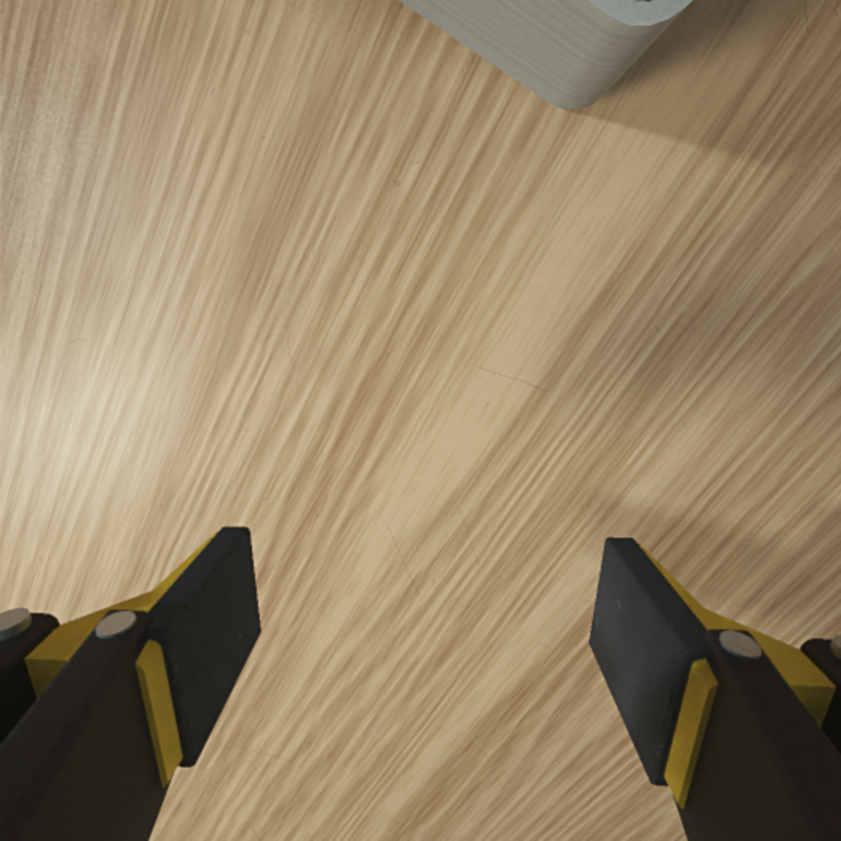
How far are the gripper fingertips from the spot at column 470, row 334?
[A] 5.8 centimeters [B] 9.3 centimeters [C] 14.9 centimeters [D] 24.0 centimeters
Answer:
[B] 9.3 centimeters
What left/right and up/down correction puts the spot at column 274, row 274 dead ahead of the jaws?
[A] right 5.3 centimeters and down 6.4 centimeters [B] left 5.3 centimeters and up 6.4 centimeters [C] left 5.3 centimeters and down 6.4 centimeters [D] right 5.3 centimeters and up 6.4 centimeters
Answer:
[B] left 5.3 centimeters and up 6.4 centimeters
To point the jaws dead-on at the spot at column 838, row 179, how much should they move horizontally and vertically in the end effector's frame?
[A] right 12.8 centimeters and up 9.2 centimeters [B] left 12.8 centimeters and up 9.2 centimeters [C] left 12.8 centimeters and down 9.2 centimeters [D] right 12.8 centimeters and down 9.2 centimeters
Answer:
[A] right 12.8 centimeters and up 9.2 centimeters
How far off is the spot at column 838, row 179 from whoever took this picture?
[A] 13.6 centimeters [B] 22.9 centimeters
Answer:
[A] 13.6 centimeters
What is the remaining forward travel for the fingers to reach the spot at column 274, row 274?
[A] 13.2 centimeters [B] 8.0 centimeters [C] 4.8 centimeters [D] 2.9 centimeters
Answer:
[B] 8.0 centimeters
